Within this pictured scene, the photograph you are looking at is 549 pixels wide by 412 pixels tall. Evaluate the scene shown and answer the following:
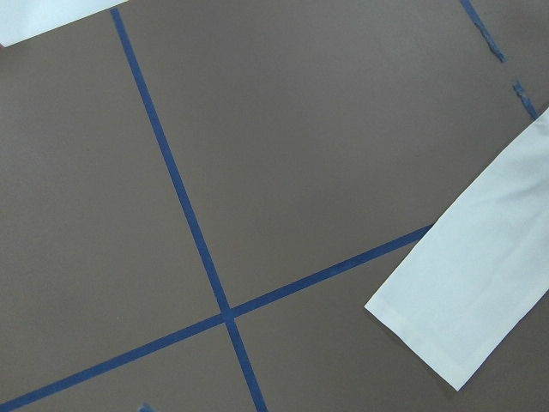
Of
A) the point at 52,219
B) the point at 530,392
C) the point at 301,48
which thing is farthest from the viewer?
the point at 301,48

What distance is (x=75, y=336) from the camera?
16.22 inches

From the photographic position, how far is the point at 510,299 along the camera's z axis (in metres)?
0.410

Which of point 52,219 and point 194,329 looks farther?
point 52,219

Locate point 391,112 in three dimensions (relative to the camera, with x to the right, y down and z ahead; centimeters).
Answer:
(13.3, -11.0, 45.6)

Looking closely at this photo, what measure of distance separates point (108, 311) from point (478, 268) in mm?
389

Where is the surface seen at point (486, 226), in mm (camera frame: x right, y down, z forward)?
(226, 19, 426)

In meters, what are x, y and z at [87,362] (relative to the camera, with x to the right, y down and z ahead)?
(-0.192, 0.157, 0.406)

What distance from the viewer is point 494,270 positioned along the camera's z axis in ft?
1.365

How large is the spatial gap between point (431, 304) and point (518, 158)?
190 millimetres

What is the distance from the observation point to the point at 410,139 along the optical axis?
0.449 meters

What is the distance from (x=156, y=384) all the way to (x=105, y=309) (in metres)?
0.094

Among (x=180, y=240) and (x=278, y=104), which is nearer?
(x=180, y=240)

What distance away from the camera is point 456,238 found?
0.424 m

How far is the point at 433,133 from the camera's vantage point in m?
0.450

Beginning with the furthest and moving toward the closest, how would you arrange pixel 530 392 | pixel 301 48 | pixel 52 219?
pixel 301 48, pixel 52 219, pixel 530 392

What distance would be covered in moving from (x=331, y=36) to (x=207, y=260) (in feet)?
0.989

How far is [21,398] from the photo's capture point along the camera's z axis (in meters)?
0.400

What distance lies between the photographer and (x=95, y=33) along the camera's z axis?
1.595 ft

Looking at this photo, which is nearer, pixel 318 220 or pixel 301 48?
pixel 318 220

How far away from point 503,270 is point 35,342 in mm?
491

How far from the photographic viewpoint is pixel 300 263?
16.66 inches

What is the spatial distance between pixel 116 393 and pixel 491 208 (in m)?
0.436
